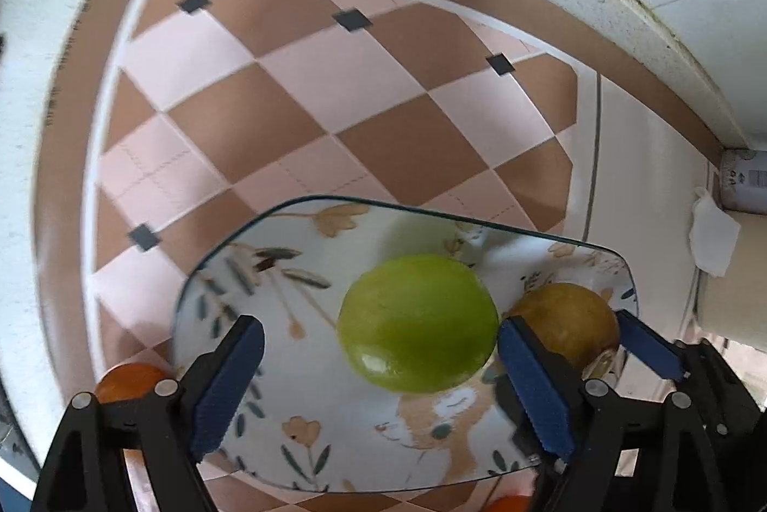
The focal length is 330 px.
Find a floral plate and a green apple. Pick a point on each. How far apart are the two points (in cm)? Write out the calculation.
Floral plate: at (247, 292), depth ~ 13.3 cm
Green apple: at (418, 322), depth ~ 11.4 cm
Difference in the image plane ~ 7.0 cm
Depth difference = 13.3 - 11.4 = 1.9 cm
Distance = sqrt(difference in the image plane**2 + depth difference**2) = sqrt(7.0**2 + 1.9**2) = 7.3 cm
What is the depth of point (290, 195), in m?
0.146
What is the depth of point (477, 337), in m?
0.117
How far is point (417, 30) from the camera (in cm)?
14.8
